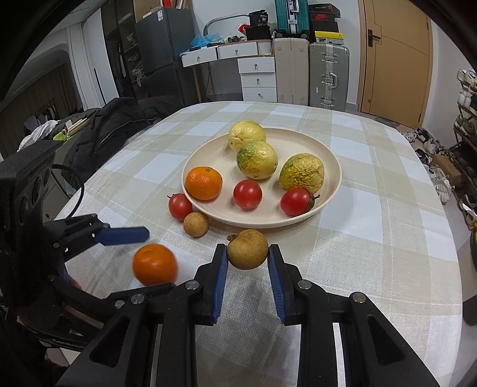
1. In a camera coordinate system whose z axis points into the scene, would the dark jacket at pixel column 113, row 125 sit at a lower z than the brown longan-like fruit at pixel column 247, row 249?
no
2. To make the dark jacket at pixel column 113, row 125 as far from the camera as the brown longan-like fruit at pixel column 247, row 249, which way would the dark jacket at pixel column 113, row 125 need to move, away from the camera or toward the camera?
toward the camera
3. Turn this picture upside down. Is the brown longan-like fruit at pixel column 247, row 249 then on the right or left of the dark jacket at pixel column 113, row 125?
left
